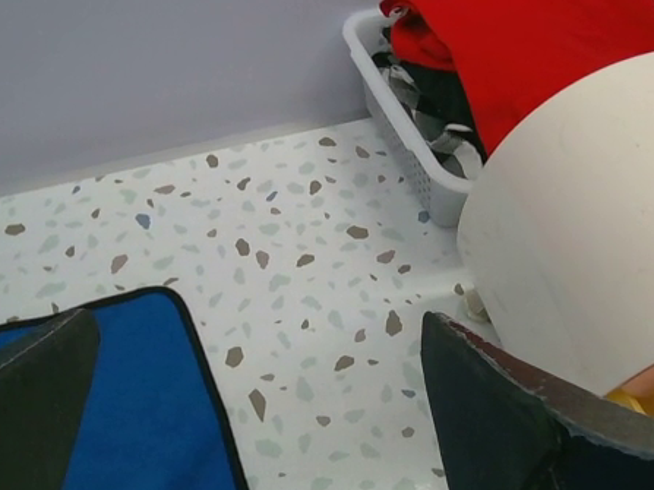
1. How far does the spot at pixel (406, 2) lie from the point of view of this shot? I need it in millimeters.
Maybe 520mm.
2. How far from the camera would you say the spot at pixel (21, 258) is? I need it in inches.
I'd estimate 20.1in.
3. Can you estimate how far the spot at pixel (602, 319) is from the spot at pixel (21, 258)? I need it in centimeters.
Roughly 47.4cm.
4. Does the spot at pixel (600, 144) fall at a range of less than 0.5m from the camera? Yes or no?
Yes
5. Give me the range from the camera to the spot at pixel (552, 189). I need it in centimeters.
It's about 34.8cm away.
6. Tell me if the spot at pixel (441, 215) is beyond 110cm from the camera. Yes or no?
No
